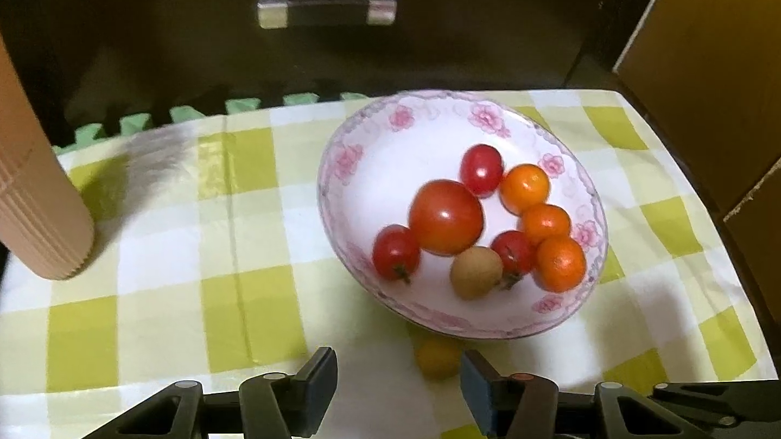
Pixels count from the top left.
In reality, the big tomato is 42 millimetres wide.
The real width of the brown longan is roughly 30 millimetres.
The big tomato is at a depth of 219 millimetres.
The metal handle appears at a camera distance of 224 millimetres.
